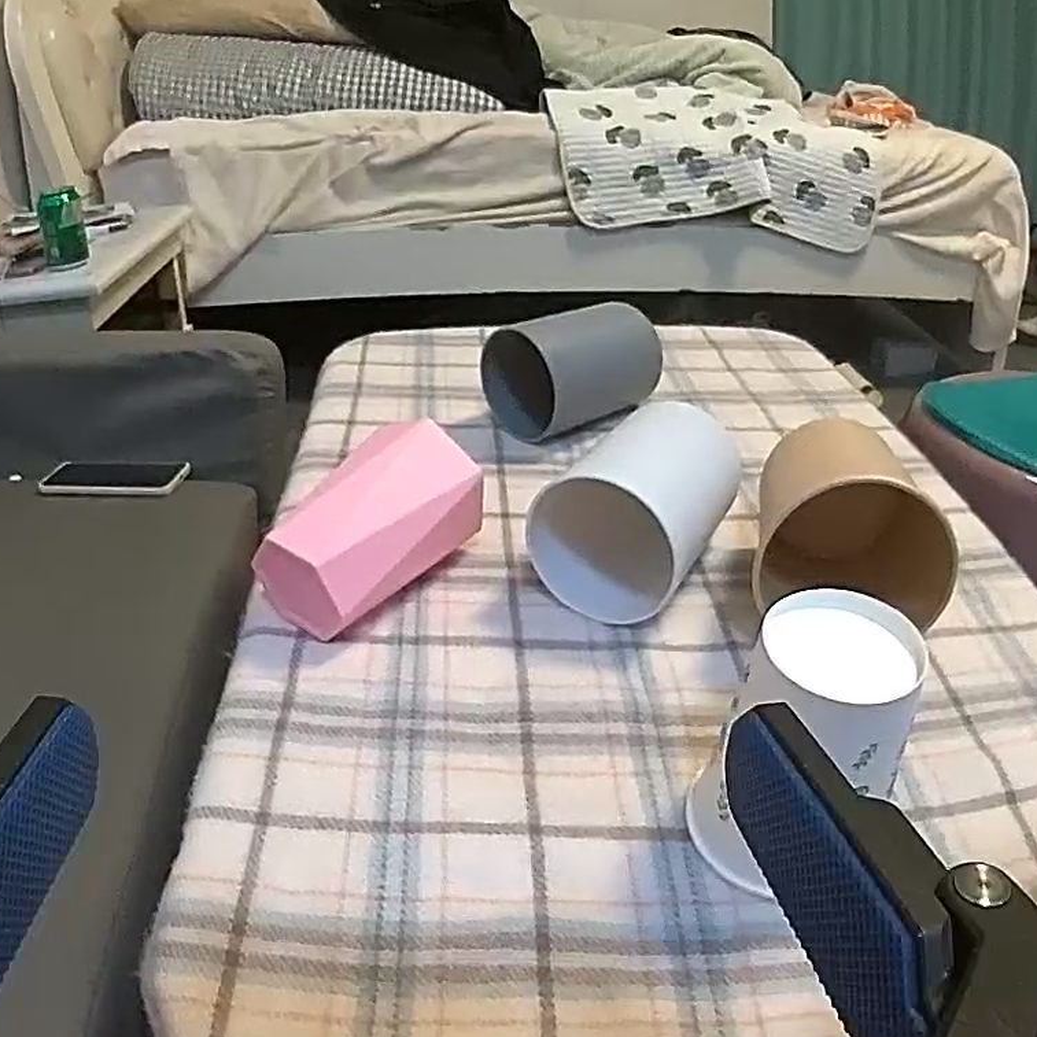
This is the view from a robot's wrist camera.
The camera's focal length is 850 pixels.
Suppose a toy car drives from the phone located at [78, 475] straight to the photo's right side. Does it have to cross the middle of the photo? Answer: yes
Pushing the brown cup located at [848, 519] rightward: does that bring it nearer the image centre? Answer: no
If the camera were centred on the plain white cup located at [619, 531] and should pan to centre the brown cup located at [848, 519], which pan direction would be an error, right or left? Answer: left
If both were the same real size, which would look bigger in the photo: the phone located at [78, 475] or the plain white cup located at [619, 531]? Answer: the plain white cup
If the phone located at [78, 475] were slid sideways to the nearer side edge of the photo, which edge would it reach, right or left? Answer: left
